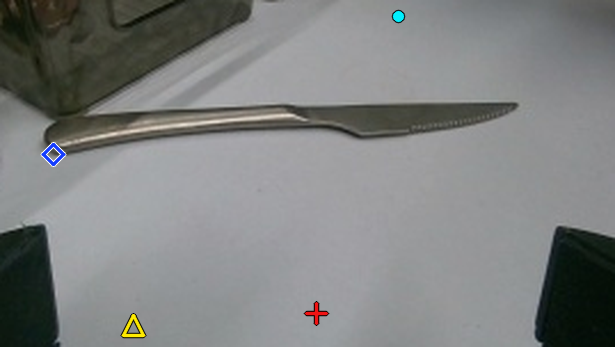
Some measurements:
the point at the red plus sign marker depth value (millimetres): 163
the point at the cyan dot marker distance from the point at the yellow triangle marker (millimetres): 270
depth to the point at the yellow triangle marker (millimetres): 147
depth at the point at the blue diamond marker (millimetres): 198
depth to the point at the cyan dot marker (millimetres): 342
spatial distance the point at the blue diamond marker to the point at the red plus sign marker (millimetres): 127
